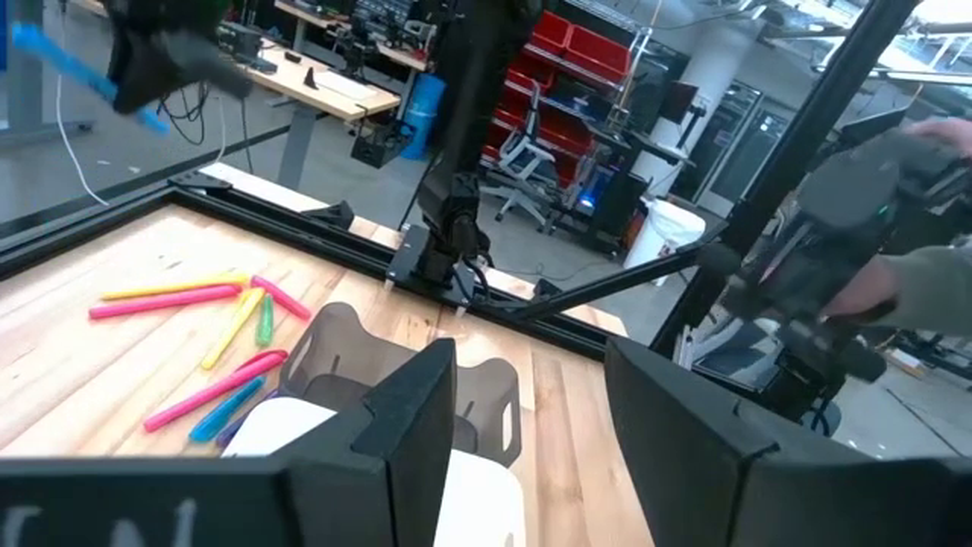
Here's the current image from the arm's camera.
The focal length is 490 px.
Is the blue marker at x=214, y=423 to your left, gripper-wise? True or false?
True.

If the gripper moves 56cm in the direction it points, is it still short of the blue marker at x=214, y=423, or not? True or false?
False.

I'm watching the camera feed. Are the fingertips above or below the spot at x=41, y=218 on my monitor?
Below.

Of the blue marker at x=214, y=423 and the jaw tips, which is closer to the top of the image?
The jaw tips.

